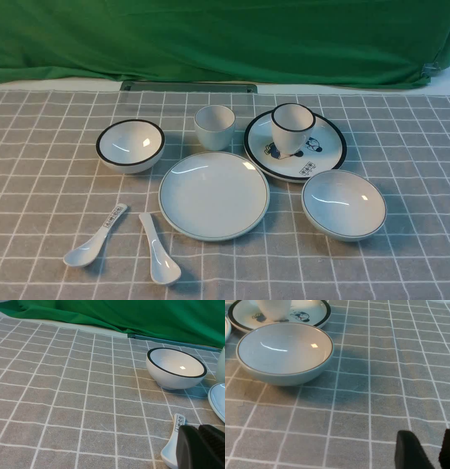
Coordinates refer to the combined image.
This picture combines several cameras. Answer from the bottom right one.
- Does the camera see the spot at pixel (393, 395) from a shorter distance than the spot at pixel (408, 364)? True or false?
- True
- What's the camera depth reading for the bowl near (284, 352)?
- 356 mm
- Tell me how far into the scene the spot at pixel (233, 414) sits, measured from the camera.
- 276 mm
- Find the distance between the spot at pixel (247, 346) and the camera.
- 316 mm
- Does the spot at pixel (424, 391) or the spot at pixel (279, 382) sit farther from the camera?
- The spot at pixel (424, 391)
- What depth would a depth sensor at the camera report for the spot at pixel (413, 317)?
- 481 mm
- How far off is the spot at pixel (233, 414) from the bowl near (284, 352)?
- 126 mm
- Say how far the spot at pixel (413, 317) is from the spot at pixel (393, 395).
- 253 mm
